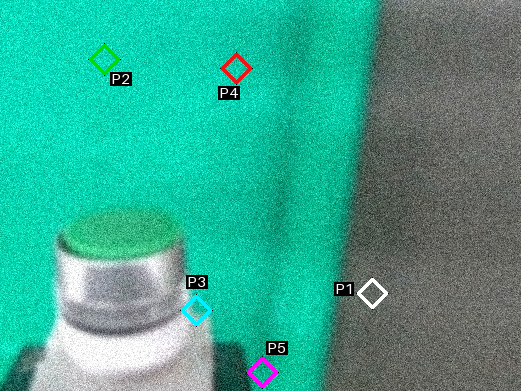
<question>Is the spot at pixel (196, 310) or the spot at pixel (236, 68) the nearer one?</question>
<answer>The spot at pixel (236, 68).</answer>
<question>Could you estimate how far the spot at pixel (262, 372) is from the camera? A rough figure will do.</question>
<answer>408 millimetres.</answer>
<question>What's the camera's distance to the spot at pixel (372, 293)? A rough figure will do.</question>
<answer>388 millimetres.</answer>
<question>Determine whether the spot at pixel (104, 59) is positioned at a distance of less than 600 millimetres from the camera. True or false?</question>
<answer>True.</answer>
